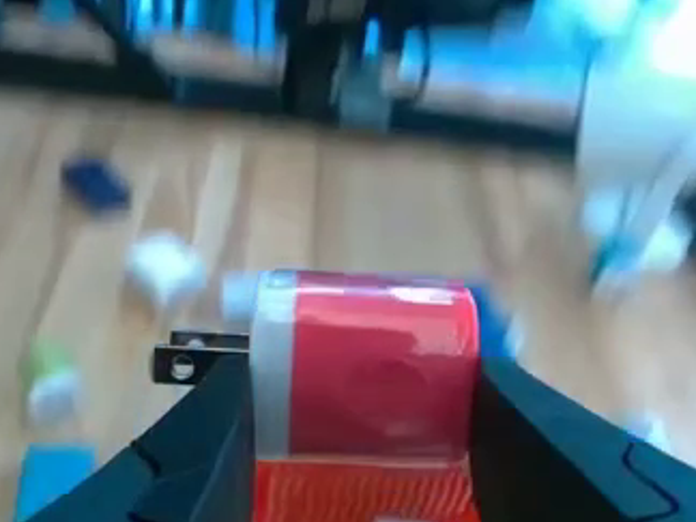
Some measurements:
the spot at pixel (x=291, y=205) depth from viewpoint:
61.0 cm
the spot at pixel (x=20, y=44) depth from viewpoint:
70.3 cm
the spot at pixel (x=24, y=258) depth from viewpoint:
49.8 cm
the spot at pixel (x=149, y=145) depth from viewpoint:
64.2 cm
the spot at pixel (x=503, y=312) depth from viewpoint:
55.2 cm
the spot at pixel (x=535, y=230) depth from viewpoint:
64.3 cm
